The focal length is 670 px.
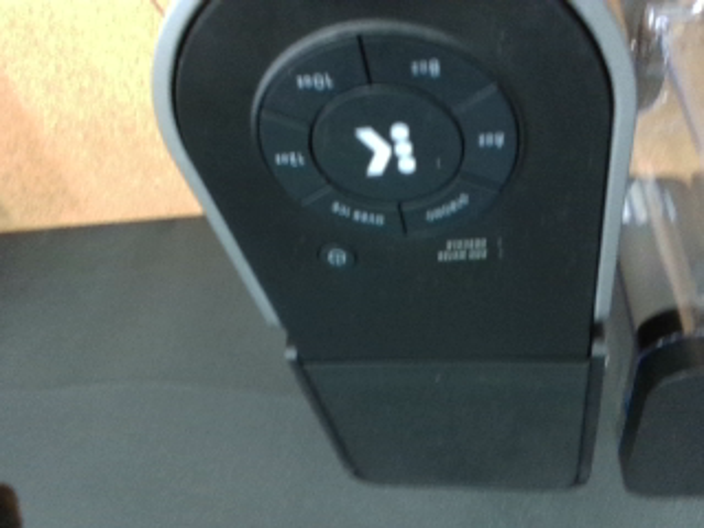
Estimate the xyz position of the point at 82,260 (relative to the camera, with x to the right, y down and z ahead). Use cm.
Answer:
(-28.1, -0.2, 67.8)

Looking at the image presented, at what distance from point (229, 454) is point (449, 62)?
415 millimetres

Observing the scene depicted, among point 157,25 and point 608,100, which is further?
point 157,25

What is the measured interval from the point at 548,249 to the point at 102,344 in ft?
1.624

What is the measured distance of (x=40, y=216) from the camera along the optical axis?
0.709 metres

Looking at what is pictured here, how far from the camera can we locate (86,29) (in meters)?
0.522

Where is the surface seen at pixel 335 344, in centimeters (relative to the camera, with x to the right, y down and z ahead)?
(-1.1, 3.1, 25.4)

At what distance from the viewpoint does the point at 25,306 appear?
65.3cm

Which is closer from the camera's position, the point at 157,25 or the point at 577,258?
the point at 577,258

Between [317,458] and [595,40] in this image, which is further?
[317,458]

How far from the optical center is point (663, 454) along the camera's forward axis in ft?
0.948

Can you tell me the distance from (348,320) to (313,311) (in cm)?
1.3

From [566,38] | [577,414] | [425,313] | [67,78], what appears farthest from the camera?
[67,78]

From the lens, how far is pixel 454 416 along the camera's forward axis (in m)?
0.290

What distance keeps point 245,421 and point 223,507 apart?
0.065m

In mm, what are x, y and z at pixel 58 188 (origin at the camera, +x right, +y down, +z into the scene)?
(-302, -74, 671)

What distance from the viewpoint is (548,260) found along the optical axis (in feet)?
0.662

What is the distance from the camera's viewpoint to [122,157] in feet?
2.060

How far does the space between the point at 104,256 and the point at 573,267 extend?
571 millimetres

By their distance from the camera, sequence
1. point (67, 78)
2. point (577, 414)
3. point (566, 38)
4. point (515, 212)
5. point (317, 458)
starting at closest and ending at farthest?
point (566, 38) → point (515, 212) → point (577, 414) → point (317, 458) → point (67, 78)

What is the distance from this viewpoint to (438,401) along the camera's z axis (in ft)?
0.925

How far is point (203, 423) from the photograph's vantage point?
520 mm

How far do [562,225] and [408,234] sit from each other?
43mm
